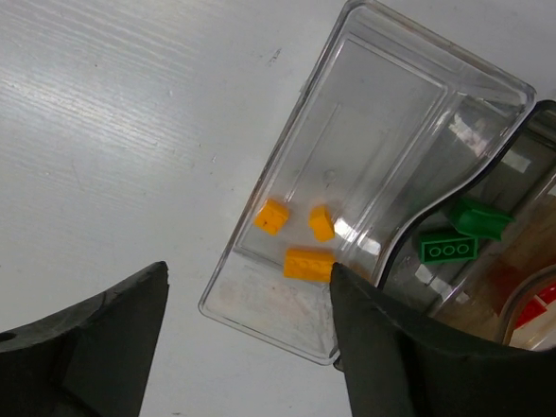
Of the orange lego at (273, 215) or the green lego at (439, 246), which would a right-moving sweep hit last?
the green lego
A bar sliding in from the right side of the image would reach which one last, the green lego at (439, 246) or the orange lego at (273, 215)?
the orange lego
